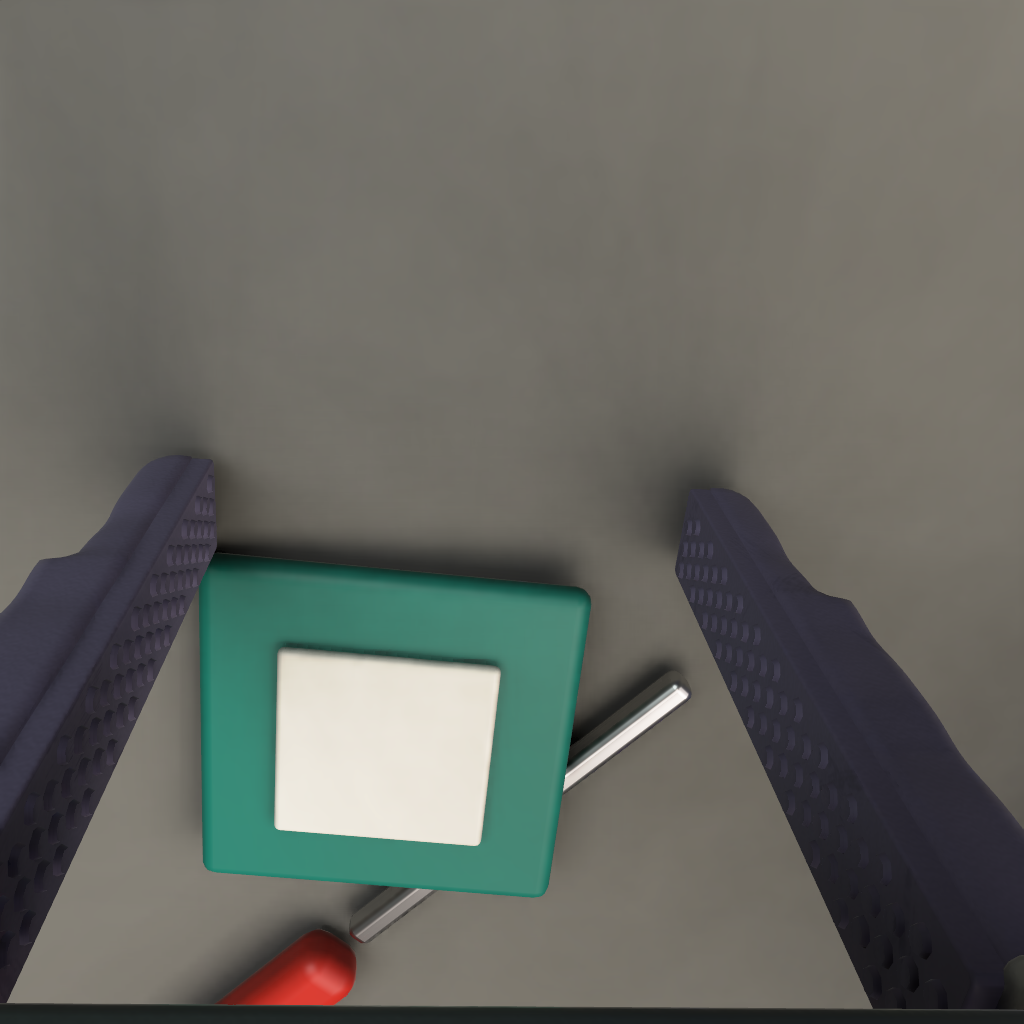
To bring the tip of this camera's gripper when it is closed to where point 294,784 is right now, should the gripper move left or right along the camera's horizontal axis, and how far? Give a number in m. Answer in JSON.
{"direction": "left", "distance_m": 0.031}

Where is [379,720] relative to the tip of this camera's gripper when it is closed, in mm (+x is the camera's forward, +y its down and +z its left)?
(8, 37, 14)

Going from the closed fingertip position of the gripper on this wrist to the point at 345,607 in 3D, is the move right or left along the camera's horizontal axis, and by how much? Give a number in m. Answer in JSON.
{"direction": "left", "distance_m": 0.019}

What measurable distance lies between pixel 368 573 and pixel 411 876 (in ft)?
0.217

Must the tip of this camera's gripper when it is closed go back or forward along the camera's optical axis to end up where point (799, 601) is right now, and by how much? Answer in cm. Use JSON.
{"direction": "back", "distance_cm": 3.6}

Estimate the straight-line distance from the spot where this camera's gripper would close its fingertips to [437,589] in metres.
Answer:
0.013

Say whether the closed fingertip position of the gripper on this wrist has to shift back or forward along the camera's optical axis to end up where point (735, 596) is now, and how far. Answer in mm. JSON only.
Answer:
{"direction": "back", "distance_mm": 29}

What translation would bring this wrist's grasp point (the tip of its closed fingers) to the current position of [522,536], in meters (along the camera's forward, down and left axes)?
(0.008, 0.004, -0.012)

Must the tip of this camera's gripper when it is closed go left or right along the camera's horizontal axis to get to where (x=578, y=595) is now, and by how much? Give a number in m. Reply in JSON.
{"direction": "right", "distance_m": 0.022}

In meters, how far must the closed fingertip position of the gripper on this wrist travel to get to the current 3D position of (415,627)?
0.021

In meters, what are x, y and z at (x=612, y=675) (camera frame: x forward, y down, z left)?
(0.190, 0.032, -0.020)

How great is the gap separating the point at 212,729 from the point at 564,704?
0.066 m

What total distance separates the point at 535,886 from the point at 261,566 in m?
0.085

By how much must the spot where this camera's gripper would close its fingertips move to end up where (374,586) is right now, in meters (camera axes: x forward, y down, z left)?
(0.001, 0.012, 0.014)

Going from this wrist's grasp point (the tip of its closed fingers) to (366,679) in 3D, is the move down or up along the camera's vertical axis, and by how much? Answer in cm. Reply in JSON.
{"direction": "down", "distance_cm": 2.9}

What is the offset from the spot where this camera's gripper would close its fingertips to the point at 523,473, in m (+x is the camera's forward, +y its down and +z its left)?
(0.002, -0.008, -0.012)

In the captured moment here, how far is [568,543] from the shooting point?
0.580ft

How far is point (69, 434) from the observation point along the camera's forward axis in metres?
0.162

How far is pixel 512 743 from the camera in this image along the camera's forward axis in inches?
7.12

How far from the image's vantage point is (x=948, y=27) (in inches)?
5.66
